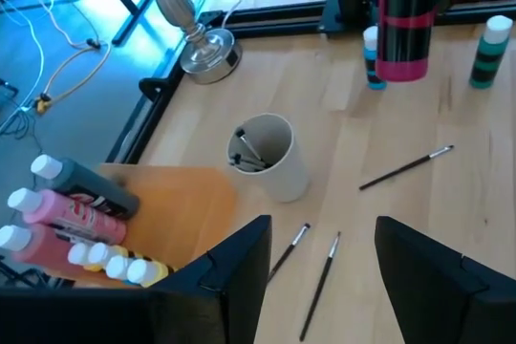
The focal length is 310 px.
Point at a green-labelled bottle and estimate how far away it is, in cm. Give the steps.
Pixel: (488, 53)
Edges: (477, 47), (502, 56)
Size in pixels = √((502 - 477)² + (56 - 47)²) = 27 px
Real size ≈ 3.4 cm
Distance = focal length · real size / size in pixels = 310 · 3.4 / 27 = 39.0 cm
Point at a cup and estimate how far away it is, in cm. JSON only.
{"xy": [268, 157], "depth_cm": 42.7}
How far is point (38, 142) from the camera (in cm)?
228.6
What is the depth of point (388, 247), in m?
0.094
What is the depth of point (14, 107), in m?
2.607
